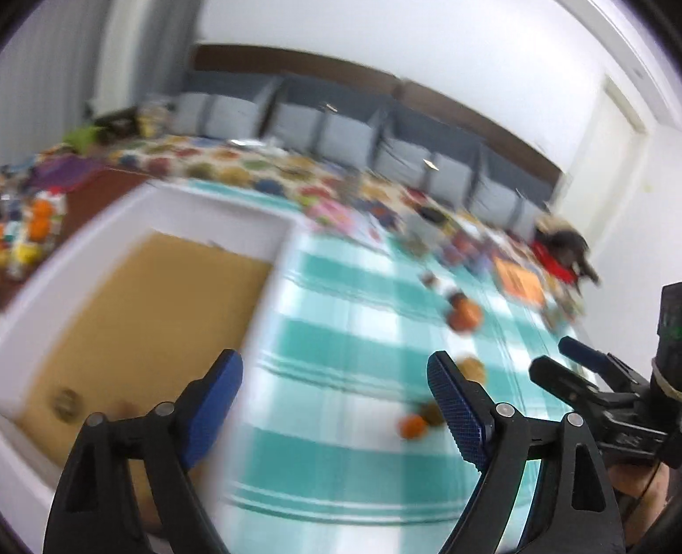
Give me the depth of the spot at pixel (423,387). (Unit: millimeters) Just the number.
371
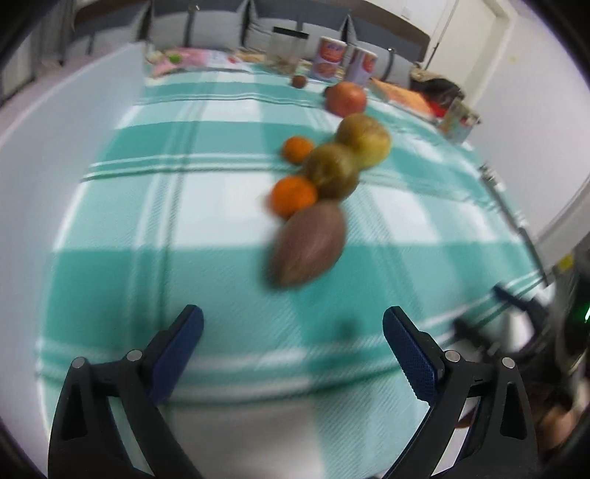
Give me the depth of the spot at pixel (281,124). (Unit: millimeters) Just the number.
255
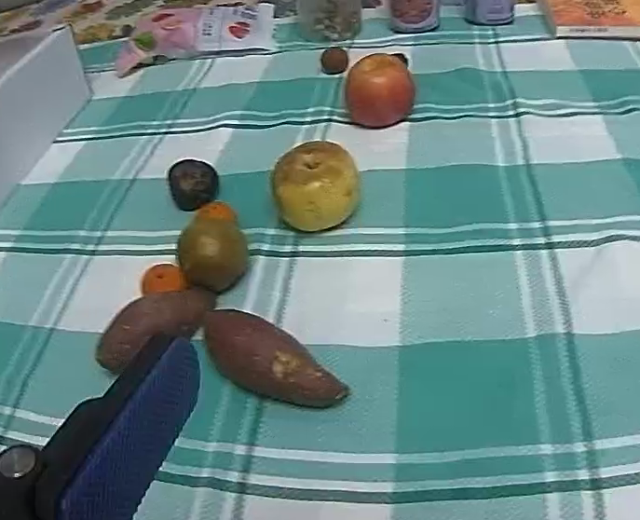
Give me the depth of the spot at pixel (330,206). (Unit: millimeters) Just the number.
392
